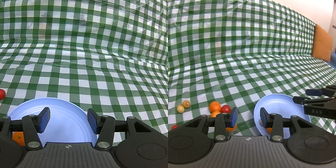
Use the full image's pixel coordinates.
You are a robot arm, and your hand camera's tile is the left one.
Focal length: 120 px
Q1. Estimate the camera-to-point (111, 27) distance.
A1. 51.3 cm

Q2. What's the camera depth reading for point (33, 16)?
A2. 43.6 cm

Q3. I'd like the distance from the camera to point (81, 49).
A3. 51.8 cm

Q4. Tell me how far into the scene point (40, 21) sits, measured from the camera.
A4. 45.6 cm

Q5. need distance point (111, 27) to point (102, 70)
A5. 23.6 cm

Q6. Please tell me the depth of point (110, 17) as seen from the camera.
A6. 48.7 cm

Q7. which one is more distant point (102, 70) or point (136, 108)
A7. point (102, 70)

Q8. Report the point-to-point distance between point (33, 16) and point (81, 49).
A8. 26.9 cm

